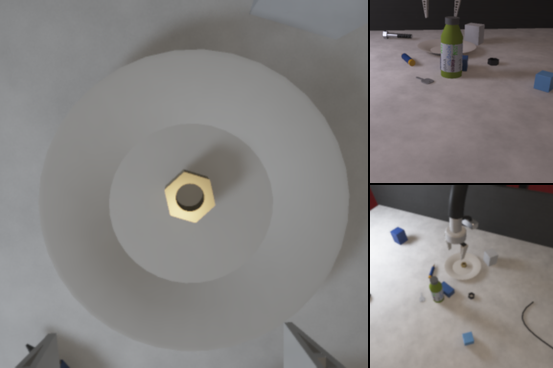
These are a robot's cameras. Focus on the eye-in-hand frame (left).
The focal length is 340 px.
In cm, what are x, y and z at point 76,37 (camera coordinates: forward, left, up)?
(18.8, 6.2, 8.4)

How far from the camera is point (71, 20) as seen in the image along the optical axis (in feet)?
0.612

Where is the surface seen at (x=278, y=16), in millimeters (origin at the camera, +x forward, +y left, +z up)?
(183, -50, 89)

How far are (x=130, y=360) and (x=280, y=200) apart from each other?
0.145m

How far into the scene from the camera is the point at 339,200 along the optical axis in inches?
7.57

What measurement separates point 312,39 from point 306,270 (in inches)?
5.19

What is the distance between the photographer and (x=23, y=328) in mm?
218

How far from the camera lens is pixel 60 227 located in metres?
0.192

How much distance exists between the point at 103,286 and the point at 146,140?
91 mm

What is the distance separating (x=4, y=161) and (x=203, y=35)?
0.458 ft

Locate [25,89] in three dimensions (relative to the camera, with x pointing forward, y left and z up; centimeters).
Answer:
(19.2, 9.3, 5.5)

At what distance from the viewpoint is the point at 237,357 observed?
0.741 feet

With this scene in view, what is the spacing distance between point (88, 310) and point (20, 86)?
0.138 meters

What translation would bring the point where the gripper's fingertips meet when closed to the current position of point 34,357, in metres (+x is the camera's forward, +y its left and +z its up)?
(-0.016, 0.041, 0.004)

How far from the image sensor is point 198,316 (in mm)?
207

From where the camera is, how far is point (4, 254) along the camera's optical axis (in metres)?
0.209

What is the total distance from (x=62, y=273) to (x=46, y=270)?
0.081 ft

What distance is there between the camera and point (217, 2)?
0.616 feet

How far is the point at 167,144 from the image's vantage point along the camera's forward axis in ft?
0.644
